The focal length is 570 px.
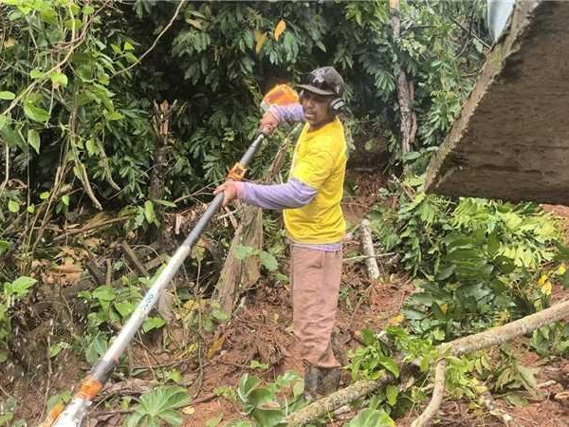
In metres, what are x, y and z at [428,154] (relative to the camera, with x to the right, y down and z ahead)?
(1.37, -0.57, 5.44)

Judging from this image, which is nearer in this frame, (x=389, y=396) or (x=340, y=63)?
(x=389, y=396)

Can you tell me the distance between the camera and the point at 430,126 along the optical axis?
5745 mm

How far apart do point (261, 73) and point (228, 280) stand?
2112 mm

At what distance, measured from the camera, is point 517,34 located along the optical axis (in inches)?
36.1

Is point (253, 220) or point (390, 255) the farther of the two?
point (390, 255)

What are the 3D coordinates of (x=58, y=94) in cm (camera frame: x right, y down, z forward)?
(-108, -57, 271)

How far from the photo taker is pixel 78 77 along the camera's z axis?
8.89 ft

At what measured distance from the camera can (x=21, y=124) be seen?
2.53 metres

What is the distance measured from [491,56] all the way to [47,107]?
7.98 ft

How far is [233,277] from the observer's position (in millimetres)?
3867

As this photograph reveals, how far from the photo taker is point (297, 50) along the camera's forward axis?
187 inches

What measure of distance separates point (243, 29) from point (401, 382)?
3096 mm

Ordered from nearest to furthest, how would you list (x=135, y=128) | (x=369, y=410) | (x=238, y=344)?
(x=369, y=410) → (x=238, y=344) → (x=135, y=128)

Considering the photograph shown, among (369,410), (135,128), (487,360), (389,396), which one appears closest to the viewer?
(369,410)

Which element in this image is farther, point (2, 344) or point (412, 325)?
point (412, 325)

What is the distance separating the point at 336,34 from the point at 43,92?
3.27m

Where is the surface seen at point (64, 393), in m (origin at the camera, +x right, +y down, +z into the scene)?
(-1.05, 0.86, 2.73)

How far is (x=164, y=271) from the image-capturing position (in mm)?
2286

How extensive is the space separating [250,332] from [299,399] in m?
1.11

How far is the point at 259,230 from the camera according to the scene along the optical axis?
403cm

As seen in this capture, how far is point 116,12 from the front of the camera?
14.5 ft

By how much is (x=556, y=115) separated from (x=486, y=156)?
194mm
